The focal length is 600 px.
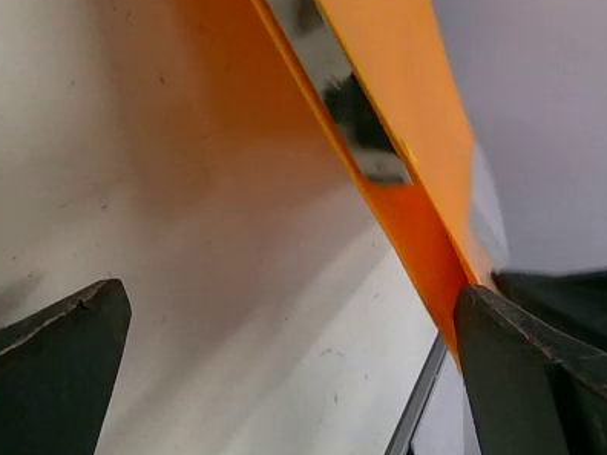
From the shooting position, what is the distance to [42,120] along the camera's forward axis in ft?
0.513

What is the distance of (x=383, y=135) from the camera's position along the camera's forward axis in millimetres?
148

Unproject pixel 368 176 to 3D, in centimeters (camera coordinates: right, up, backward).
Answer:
(1.7, 1.3, -15.5)

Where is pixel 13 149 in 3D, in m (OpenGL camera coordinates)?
(-0.072, 0.019, -0.149)

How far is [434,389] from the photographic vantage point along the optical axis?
1.885 feet

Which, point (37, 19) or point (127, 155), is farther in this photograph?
point (127, 155)

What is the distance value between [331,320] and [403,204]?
0.191 metres

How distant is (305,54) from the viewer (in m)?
0.140

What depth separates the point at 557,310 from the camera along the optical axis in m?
0.203

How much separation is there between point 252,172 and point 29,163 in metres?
0.110

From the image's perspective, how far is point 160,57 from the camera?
0.196 meters

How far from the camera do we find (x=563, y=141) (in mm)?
527

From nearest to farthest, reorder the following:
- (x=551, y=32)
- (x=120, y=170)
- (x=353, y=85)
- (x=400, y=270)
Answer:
(x=353, y=85), (x=120, y=170), (x=400, y=270), (x=551, y=32)

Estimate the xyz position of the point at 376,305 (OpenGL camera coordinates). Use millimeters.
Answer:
(50, -53, -411)

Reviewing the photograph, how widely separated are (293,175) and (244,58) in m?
0.065

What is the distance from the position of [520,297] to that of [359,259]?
0.563ft

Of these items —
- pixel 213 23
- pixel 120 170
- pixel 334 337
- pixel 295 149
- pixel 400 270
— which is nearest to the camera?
pixel 120 170

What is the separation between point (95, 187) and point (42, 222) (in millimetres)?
21

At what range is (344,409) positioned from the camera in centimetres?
36.7

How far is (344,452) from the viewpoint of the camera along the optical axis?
37.2 cm

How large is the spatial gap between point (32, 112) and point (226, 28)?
9.7 cm

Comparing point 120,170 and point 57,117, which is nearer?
point 57,117

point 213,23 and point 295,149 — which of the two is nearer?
point 213,23
